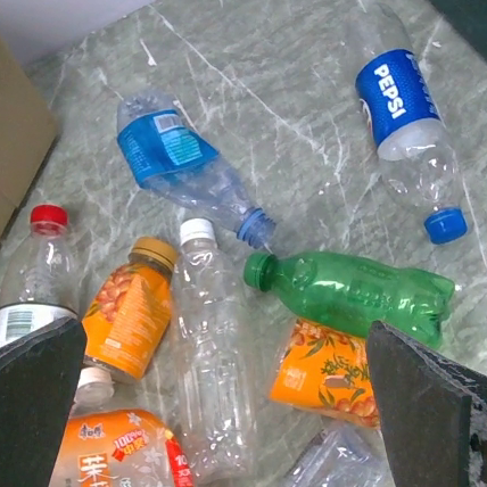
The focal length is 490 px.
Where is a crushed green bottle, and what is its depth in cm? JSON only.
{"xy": [343, 290], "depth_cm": 35.5}
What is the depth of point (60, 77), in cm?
56.9
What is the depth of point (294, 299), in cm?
37.7
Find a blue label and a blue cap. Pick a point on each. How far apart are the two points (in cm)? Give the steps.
Blue label: at (390, 83), depth ≈ 41.9 cm
Blue cap: at (447, 228), depth ≈ 38.8 cm
Difference across the image ≈ 13.2 cm
Depth difference = 41.9 − 38.8 = 3.1 cm
Distance = √(difference across the image² + depth difference²) = √(13.2² + 3.1²) = 13.6 cm
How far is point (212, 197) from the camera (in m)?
0.435
